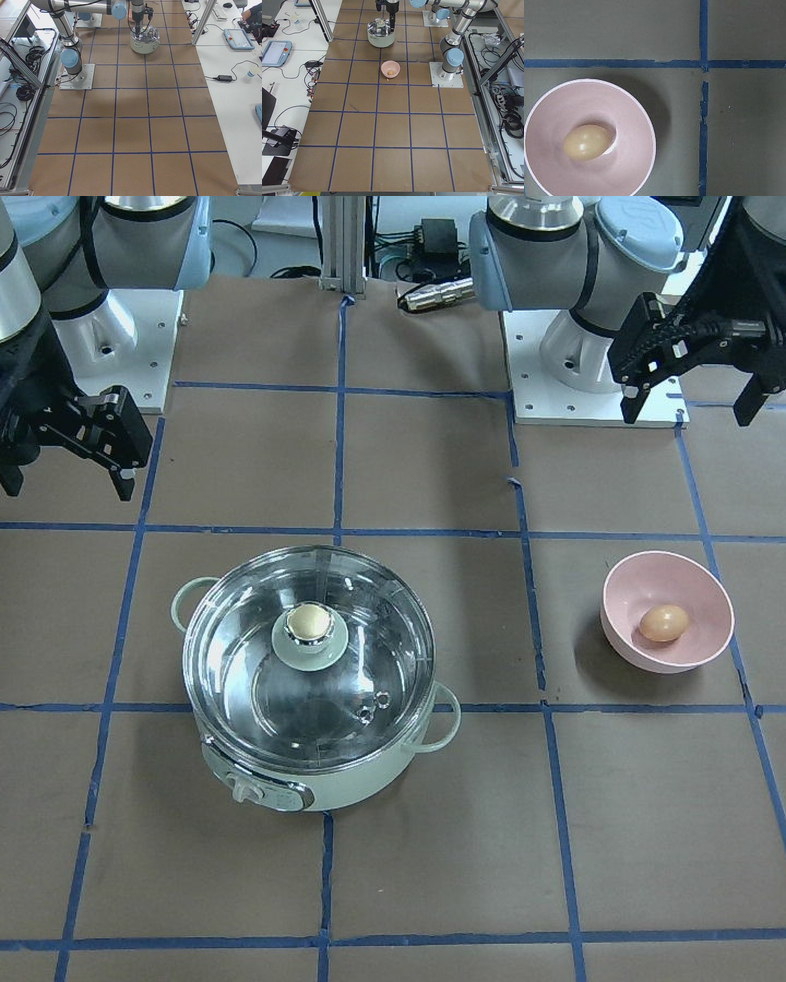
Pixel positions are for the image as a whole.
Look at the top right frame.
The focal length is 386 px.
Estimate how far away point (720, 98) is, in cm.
49.4
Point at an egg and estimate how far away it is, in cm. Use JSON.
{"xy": [587, 142], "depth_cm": 46.4}
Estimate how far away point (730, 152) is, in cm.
50.6
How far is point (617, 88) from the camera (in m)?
0.43
